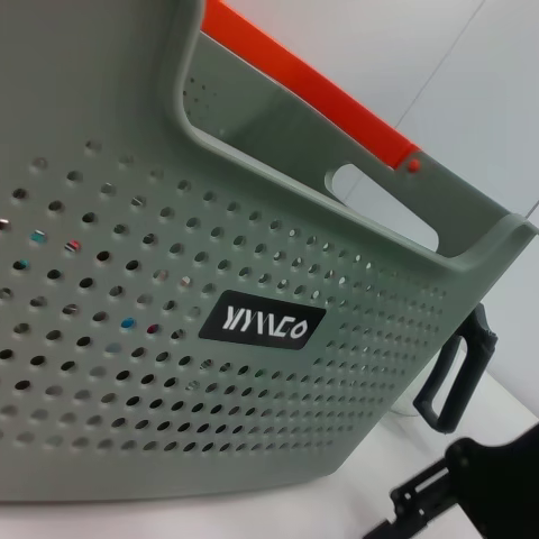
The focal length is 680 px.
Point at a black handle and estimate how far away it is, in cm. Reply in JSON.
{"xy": [474, 330], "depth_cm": 54.1}
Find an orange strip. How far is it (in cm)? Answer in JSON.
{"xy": [225, 25], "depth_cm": 45.8}
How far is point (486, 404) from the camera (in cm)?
80.9
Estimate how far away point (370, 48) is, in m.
0.566
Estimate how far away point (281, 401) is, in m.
0.304
